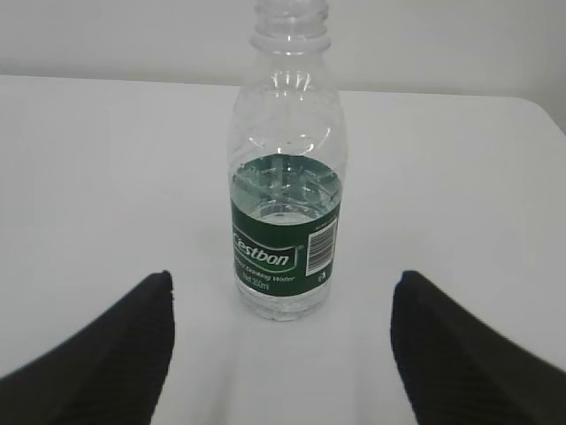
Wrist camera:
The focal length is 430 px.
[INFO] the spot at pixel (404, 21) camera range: 18.7 inches.
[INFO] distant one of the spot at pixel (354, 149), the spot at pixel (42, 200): The spot at pixel (354, 149).
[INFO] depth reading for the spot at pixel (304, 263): 8.8 inches.
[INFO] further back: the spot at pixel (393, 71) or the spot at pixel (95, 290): The spot at pixel (393, 71).
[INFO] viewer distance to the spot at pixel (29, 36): 20.2 inches.
